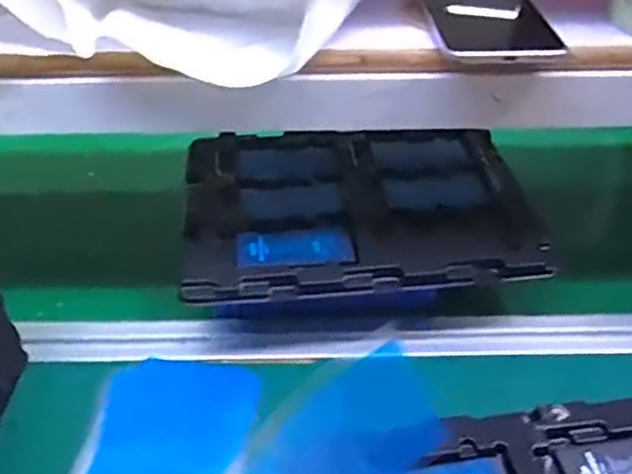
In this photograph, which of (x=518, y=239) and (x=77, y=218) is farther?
(x=77, y=218)

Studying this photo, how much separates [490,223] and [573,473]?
0.22 metres

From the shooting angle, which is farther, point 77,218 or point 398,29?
point 77,218

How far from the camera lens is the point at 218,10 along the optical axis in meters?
0.51

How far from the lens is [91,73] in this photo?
1.554ft

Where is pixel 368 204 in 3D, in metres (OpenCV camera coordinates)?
(0.043, -0.027, 0.623)

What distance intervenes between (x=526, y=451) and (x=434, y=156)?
0.950 feet

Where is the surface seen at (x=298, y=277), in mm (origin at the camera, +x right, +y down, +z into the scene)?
(-12, 30, 557)

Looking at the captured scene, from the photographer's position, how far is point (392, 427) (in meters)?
0.47

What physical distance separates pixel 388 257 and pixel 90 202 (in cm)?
57.5

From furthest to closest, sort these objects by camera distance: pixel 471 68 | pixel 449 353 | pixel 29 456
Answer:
pixel 449 353 → pixel 29 456 → pixel 471 68

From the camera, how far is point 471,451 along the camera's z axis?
46.1 cm

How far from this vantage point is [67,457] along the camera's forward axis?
0.52 m

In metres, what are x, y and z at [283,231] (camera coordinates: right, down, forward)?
(-0.025, -0.004, 0.591)

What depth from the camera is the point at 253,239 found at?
59.2cm

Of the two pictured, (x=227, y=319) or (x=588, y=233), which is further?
(x=588, y=233)

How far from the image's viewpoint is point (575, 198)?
92.0 centimetres

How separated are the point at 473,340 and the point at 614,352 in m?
0.12

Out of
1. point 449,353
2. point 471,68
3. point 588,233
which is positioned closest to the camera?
point 471,68

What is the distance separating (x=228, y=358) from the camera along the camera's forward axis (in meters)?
0.59

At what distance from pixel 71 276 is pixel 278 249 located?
1.918 feet

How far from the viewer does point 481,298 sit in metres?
0.61

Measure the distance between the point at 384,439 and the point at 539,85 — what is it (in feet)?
0.81
